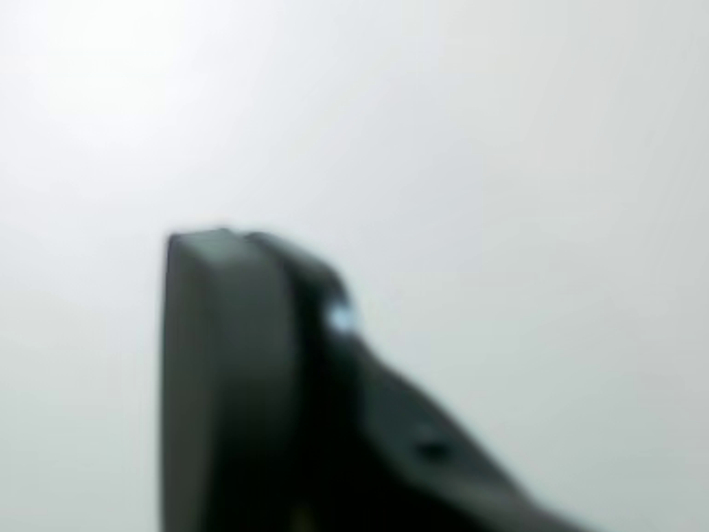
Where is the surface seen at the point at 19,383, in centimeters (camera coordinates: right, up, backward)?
(-7.2, -2.5, -20.9)

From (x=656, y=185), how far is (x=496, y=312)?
64 millimetres

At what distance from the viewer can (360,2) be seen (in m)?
0.282

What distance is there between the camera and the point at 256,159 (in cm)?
25.3

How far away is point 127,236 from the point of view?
0.761ft

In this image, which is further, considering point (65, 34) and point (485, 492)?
point (65, 34)

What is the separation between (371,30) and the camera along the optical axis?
281mm

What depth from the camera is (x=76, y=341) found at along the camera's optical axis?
0.713ft

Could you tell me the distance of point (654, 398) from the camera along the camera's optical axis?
0.905ft

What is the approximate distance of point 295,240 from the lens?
0.250 metres

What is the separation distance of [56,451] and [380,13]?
147mm

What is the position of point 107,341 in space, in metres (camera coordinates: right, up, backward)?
(-0.055, -0.017, -0.221)

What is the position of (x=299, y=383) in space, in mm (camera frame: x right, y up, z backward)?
(-5, -11, -95)

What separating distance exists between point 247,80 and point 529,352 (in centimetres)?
9.7

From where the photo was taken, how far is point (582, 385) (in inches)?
10.57

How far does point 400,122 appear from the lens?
0.274 metres

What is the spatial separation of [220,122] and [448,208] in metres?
0.062

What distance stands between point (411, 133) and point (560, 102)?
0.046m
